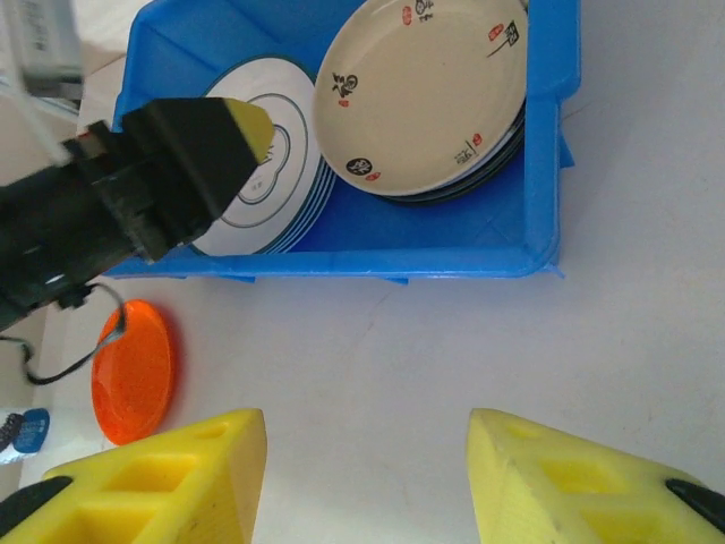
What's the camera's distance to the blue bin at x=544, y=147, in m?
0.181 metres

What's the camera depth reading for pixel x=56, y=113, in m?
0.713 metres

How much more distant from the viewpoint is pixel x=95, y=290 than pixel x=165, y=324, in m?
0.107 metres

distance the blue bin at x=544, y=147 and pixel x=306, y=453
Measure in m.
0.275 metres

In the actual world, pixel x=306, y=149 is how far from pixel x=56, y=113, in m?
0.601 metres

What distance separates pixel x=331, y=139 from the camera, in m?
0.317 metres

